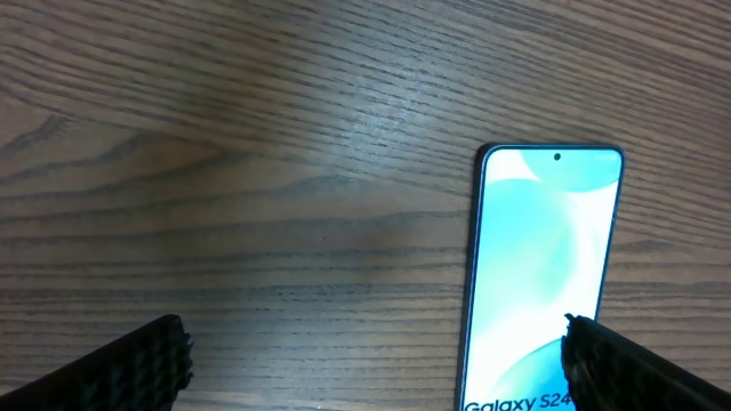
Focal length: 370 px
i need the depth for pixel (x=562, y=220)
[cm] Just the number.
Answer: 18.0
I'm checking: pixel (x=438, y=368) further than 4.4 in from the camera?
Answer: Yes
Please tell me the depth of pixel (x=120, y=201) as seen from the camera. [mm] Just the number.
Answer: 155
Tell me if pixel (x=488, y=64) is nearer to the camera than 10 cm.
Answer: No
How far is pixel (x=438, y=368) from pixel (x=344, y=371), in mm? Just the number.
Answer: 51
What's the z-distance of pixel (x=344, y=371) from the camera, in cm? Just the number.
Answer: 19.2
